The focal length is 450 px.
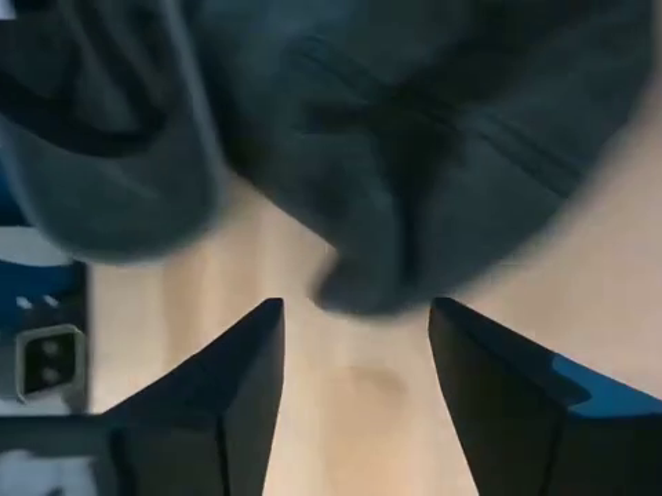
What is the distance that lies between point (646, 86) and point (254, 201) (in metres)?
0.215

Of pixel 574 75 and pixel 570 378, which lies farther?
pixel 574 75

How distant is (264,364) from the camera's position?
0.258 feet

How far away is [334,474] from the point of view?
261 mm

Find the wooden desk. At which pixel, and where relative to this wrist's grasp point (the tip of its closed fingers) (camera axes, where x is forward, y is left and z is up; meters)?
[657, 276], offset (0.102, -0.145, 0.005)

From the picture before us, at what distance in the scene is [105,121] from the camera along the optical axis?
267 millimetres

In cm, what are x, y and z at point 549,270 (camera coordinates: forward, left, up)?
(22.7, -11.0, -1.1)

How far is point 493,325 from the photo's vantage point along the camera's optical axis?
3.51 inches

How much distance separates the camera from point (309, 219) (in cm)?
26.3

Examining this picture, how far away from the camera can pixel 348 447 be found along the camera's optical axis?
259 mm

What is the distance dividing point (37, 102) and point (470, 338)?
0.278 m

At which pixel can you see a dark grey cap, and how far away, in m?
(464, 124), 0.229 m

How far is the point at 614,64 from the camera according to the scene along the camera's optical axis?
8.57 inches

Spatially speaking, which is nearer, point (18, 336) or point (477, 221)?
point (477, 221)

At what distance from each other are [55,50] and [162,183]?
0.102m

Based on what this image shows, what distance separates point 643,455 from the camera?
0.047m

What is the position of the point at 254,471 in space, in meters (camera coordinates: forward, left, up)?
(0.077, 0.013, -0.039)

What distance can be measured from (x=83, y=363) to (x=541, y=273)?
30.2cm

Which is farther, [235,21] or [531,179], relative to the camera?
[235,21]
